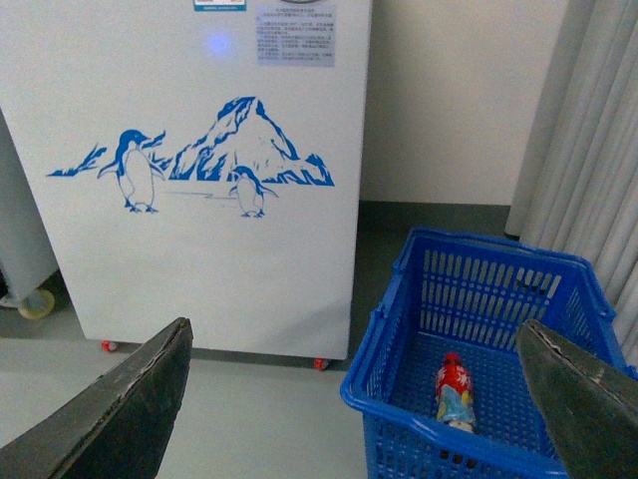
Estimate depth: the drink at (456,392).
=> 0.655 m
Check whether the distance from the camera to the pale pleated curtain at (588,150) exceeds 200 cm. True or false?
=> false
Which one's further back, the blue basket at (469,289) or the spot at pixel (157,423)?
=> the blue basket at (469,289)
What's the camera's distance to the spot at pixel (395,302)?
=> 0.635 m
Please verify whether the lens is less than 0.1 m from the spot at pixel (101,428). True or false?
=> true
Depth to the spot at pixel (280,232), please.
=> 0.634 m
